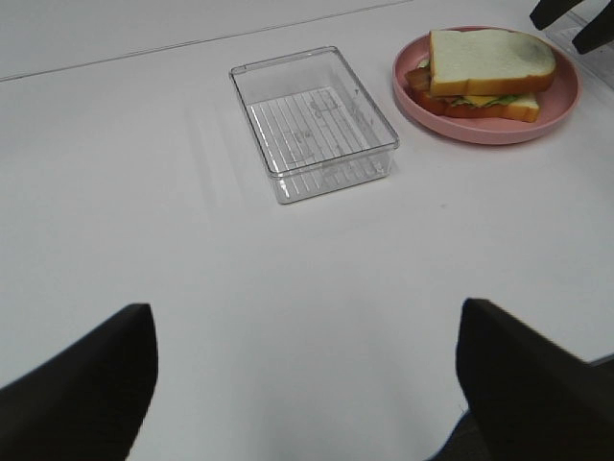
Estimate the extra distance from the camera to the spot at (357, 401) compared with the spot at (602, 410). Measure in metres. Just the number.
Answer:
0.277
I want to know how far the spot at (54, 133) is from the spot at (37, 177). Measure in metres. Just the number.
Answer:
0.071
What's the range from the camera to the spot at (303, 271) in metres? Just the number.
Answer:
0.424
How far is the spot at (407, 46) from where the picture was taken in metres? Just the number.
Answer:
0.599
From the camera, how far is the spot at (37, 177) in metres? Just the number.
Answer:
0.517
Length of the straight line joining the spot at (357, 401) and the spot at (303, 271) in metres? Just the number.
Answer:
0.121
Roughly how far is the spot at (583, 211) from the spot at (407, 46) in the actual scene in metres? Just the number.
Answer:
0.287
